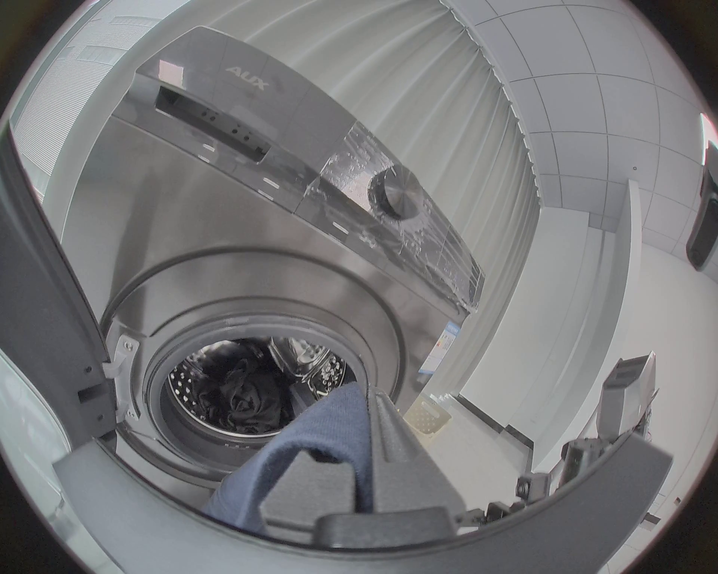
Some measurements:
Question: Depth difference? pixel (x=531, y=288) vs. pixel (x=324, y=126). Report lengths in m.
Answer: Taking pixel (x=324, y=126) as the reference, pixel (x=531, y=288) is farther away by 1.685 meters.

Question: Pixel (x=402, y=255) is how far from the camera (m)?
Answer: Seen from the camera, pixel (x=402, y=255) lies at a depth of 0.223 meters.

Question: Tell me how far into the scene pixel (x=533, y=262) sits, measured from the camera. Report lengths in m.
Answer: The camera is separated from pixel (x=533, y=262) by 1.878 meters.

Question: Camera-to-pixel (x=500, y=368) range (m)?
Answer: Looking through the camera, pixel (x=500, y=368) is about 1.816 meters away.

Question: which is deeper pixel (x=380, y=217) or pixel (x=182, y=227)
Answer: Comparing how far pixel (x=380, y=217) and pixel (x=182, y=227) are from the camera, the farther is pixel (x=380, y=217).

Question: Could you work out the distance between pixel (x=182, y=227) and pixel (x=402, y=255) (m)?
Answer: The segment joining pixel (x=182, y=227) and pixel (x=402, y=255) has a length of 0.219 meters.

